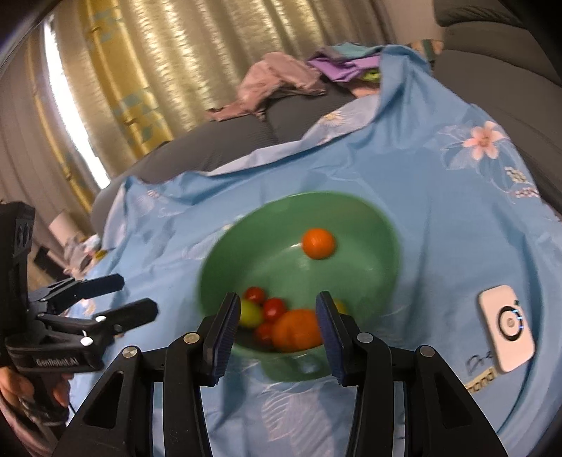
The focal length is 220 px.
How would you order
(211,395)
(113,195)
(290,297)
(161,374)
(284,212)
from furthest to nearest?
(113,195) > (284,212) > (290,297) > (211,395) > (161,374)

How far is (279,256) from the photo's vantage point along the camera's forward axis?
296 millimetres

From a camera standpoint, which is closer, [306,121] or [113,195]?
[306,121]

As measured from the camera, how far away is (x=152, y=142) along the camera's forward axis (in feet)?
2.841

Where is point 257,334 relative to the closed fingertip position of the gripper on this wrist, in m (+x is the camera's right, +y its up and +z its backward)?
(-0.024, -0.059, -0.079)

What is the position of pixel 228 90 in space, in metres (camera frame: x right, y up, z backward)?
(-0.239, 0.703, -0.814)

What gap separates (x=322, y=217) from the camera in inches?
10.72

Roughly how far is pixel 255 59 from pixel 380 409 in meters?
1.190

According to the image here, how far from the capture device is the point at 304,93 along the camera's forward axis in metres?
0.515

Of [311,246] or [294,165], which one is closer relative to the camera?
[311,246]

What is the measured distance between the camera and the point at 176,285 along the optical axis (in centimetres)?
35.0

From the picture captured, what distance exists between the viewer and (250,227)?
28.1 centimetres

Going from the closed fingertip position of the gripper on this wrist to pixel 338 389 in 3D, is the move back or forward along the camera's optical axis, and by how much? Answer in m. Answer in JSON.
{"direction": "forward", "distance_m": 0.025}

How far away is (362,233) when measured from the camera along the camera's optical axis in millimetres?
236

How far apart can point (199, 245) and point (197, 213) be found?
0.203 metres

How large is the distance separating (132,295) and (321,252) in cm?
39.4

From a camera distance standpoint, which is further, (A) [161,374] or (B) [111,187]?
(B) [111,187]

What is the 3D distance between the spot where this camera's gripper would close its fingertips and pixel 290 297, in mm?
127

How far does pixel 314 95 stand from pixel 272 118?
5.61 inches

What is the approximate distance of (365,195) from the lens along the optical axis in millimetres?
358

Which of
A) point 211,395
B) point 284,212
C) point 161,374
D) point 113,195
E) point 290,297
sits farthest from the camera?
point 113,195

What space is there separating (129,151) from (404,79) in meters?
1.249

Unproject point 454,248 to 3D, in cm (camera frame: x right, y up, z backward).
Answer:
(22.8, -1.0, -21.6)

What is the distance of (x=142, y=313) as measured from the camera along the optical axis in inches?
5.02

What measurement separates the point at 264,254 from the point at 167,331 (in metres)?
0.192

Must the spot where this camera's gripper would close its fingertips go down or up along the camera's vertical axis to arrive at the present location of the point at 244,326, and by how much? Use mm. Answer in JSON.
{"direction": "down", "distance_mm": 55}

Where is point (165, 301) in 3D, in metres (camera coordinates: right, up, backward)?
(-0.199, -0.105, -0.329)
